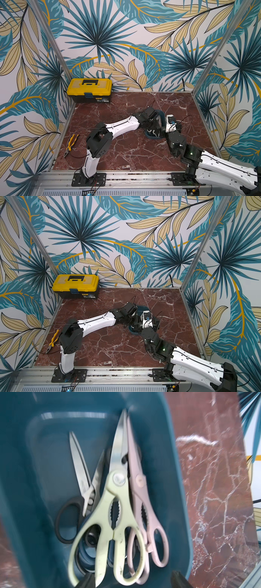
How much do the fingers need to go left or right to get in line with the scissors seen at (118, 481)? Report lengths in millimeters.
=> left 17
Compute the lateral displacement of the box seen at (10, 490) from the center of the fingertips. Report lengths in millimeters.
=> left 94
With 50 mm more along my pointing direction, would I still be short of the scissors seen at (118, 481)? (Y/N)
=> Y
